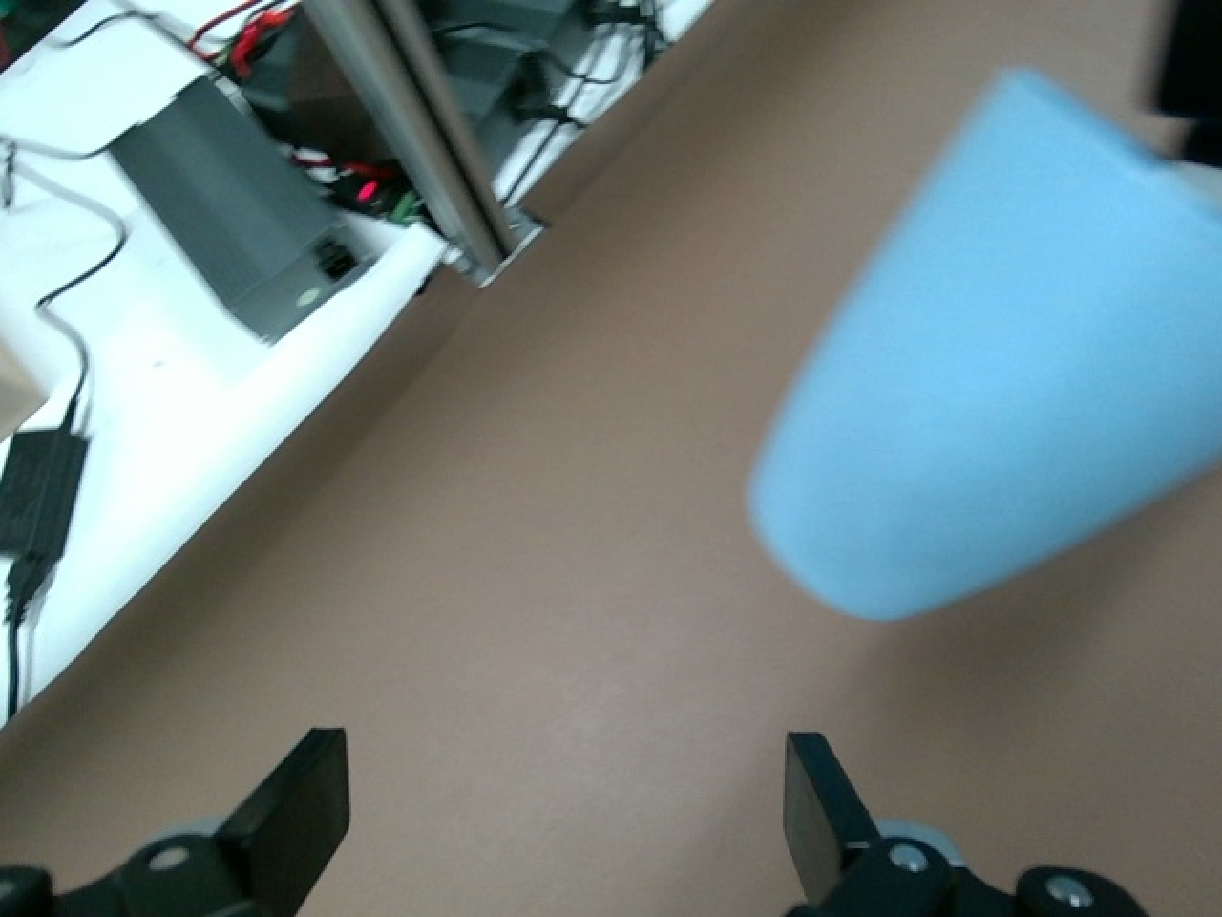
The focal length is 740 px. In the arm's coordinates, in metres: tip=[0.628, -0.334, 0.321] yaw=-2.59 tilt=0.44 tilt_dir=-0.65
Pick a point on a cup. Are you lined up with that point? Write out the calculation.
Cup: at (1011, 383)
Spot straight below the gripper: (690, 720)
Offset right in the image ≈ 0.098 m
Offset up in the image ≈ 0.070 m
Image right, in the arm's axes = (cos(yaw), sin(yaw)) = (cos(-2.59), sin(-2.59)) = (-0.852, -0.524)
Image up, in the arm's axes = (-sin(yaw), cos(yaw)) = (0.524, -0.852)
Move = offset right × image right + offset up × image up = 0.098 × (-0.852, -0.524) + 0.070 × (0.524, -0.852) = (-0.047, -0.111) m
New position = tip + move = (0.628, -0.334) + (-0.047, -0.111) = (0.581, -0.445) m
Length of the move = √((-0.047)² + (-0.111)²) = 0.121 m
Lined up (within 0.02 m)? 0.121 ≥ 0.02, so no
